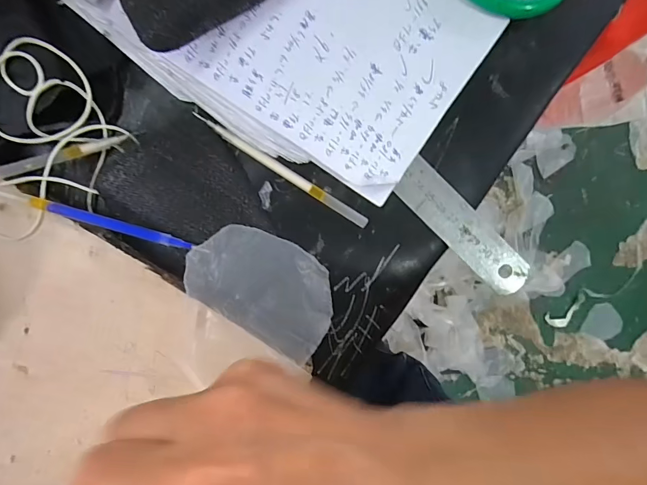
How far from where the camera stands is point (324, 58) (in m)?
0.228

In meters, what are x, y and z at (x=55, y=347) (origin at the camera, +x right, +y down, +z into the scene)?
(-0.150, 0.059, 0.213)

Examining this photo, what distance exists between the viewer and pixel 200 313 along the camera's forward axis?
216 mm

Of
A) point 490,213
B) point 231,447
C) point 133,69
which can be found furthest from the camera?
point 490,213

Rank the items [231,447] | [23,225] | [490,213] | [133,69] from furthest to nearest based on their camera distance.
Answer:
1. [490,213]
2. [133,69]
3. [23,225]
4. [231,447]

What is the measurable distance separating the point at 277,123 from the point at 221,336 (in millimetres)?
125

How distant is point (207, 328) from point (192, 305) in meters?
0.015

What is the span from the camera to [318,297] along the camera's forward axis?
23.4 cm

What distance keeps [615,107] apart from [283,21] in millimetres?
635

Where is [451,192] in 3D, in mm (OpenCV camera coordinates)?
(78, -31, 248)

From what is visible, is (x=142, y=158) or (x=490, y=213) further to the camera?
(x=490, y=213)

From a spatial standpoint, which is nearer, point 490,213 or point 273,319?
point 273,319

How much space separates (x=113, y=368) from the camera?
0.704 ft

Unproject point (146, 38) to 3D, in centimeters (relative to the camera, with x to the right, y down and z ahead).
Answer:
(-8.5, -9.8, 18.5)

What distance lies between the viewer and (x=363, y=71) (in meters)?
0.232

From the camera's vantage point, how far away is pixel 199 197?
220mm

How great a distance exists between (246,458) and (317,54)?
20.6 centimetres

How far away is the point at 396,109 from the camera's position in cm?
23.8

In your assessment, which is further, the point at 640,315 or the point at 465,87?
the point at 640,315

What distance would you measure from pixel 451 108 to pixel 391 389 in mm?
253

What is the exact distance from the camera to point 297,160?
0.771 ft

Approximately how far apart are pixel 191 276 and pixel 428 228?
0.144 meters

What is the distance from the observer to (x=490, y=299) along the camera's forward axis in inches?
39.99
